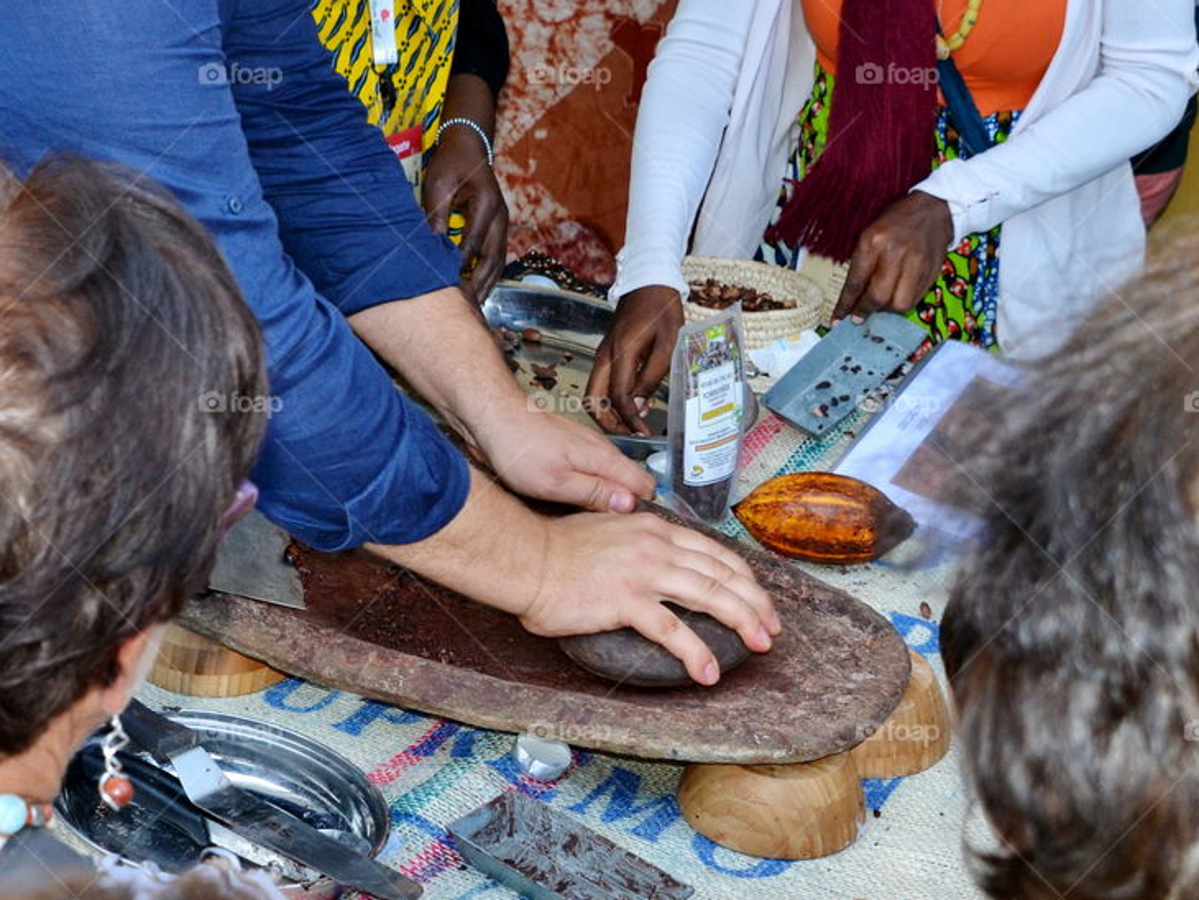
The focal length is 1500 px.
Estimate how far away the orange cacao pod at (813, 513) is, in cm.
191.1
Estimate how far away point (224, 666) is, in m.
1.689
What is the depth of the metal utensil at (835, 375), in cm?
225.8
